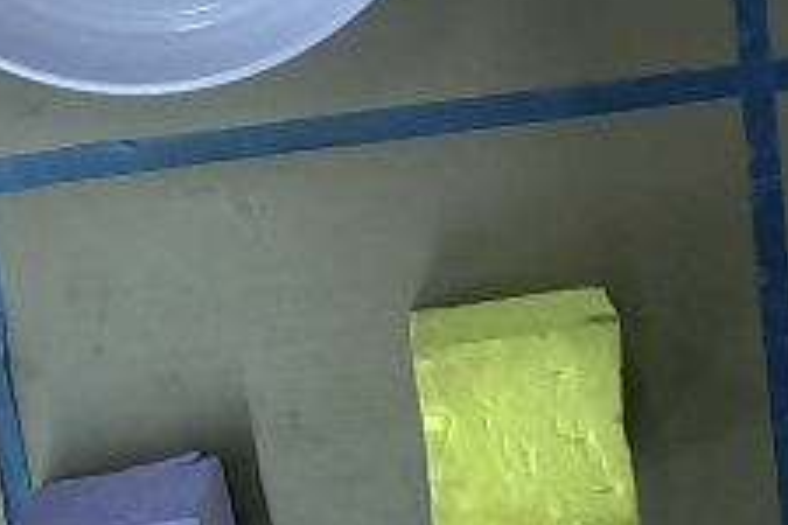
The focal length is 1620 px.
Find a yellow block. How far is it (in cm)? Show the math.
Position in the image: (516, 376)
Edge pixels: (425, 436), (620, 414)
Apparent size = √((620 - 425)² + (436 - 414)²) = 196 px
Actual size ≈ 5.3 cm
Distance = focal length × actual size / apparent size = 1620 × 5.3 / 196 = 43.8 cm
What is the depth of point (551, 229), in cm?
49.3
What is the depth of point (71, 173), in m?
0.49
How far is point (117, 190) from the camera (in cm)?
49.1
